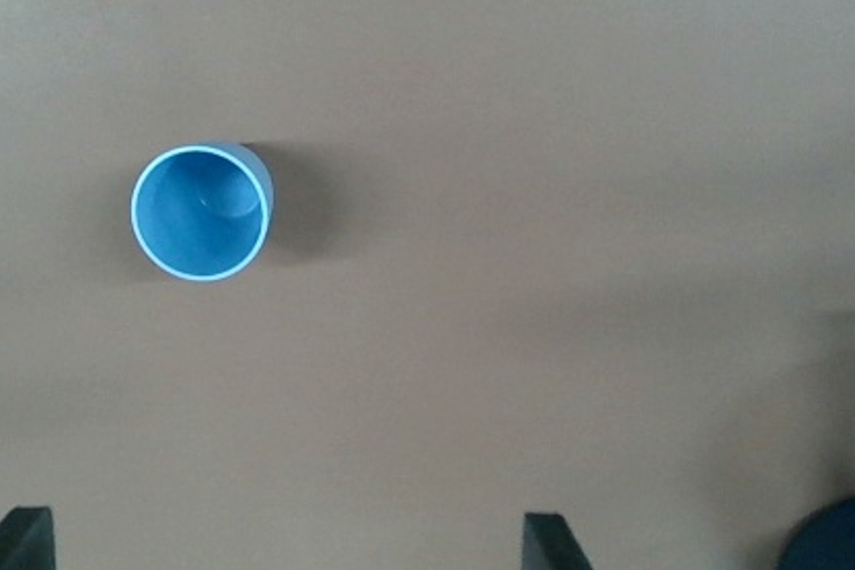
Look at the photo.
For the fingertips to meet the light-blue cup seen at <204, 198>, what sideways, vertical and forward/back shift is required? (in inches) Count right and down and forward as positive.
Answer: (-3.4, -1.7, 15.9)
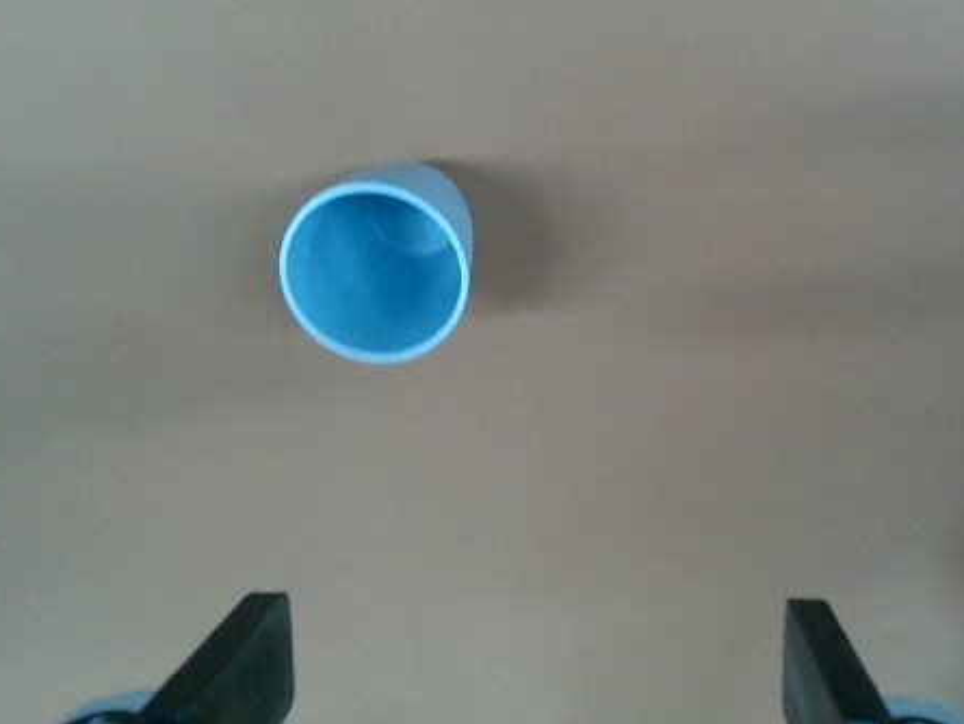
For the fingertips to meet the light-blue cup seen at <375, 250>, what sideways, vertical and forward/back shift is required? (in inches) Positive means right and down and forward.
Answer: (-4.2, -2.4, 11.6)
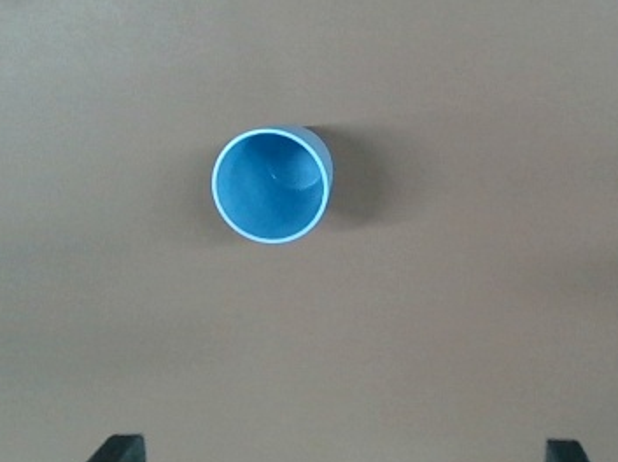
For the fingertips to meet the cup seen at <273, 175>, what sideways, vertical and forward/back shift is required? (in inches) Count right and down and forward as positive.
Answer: (-3.4, -1.6, 15.9)
